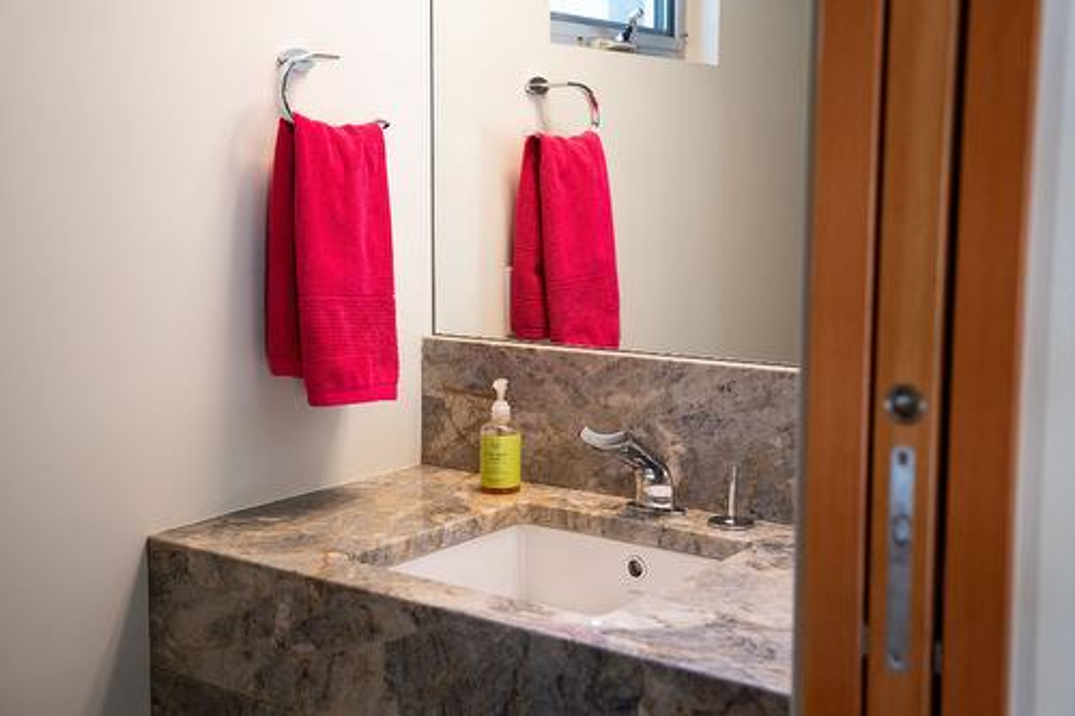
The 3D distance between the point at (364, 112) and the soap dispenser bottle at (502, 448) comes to fifty-six centimetres.
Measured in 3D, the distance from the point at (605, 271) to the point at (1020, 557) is one hundred fifteen centimetres.
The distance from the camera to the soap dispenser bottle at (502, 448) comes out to two hundred sixty-one centimetres.
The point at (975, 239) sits one hundred fifty-seven centimetres from the camera.
